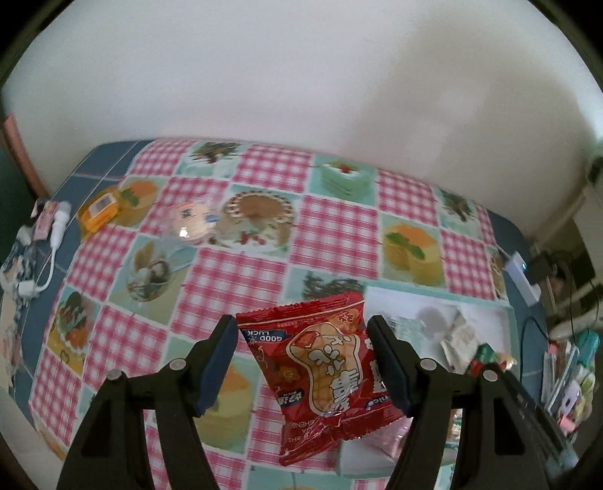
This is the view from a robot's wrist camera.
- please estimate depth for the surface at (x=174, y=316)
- ~24.3 centimetres.
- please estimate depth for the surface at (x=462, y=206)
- ~38.0 centimetres.
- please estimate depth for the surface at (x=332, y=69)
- ~28.1 centimetres.
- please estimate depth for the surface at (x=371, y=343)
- ~9.7 centimetres.
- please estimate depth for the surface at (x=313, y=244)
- ~31.1 centimetres.
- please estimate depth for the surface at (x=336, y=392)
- ~8.2 centimetres.
